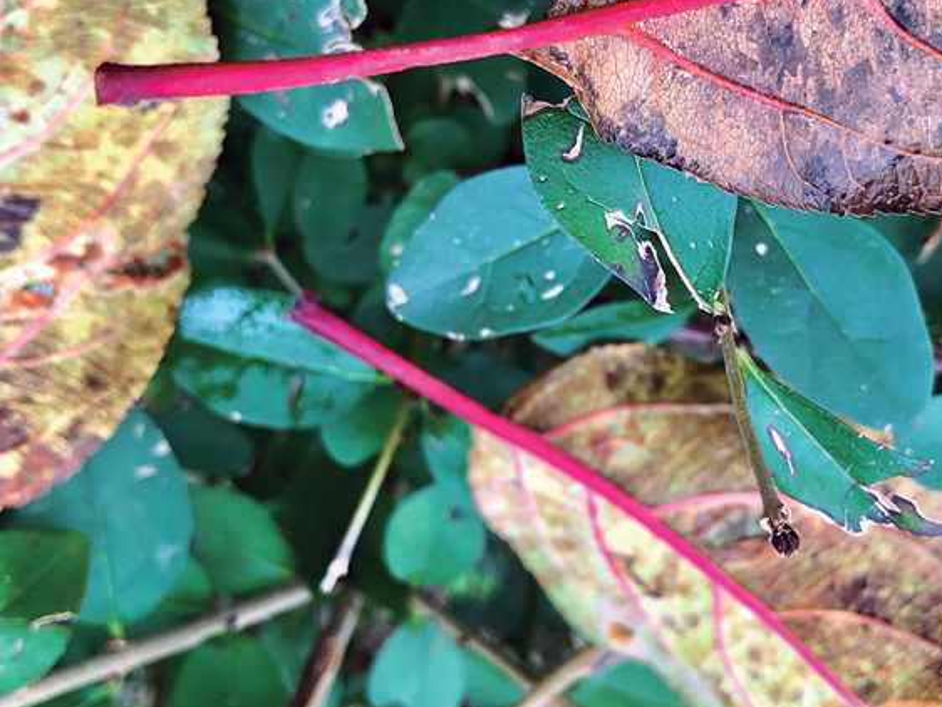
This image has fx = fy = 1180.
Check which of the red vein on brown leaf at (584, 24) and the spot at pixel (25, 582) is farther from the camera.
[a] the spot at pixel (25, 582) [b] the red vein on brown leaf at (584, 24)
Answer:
[a] the spot at pixel (25, 582)
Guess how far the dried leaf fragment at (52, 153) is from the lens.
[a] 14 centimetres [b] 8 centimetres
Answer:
[a] 14 centimetres
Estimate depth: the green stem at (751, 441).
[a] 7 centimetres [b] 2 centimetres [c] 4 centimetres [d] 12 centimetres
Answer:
[d] 12 centimetres
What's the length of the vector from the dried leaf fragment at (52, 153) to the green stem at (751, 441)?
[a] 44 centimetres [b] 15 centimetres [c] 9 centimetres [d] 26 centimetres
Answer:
[c] 9 centimetres
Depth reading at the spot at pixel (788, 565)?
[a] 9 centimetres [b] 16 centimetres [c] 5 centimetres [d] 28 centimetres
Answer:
[b] 16 centimetres
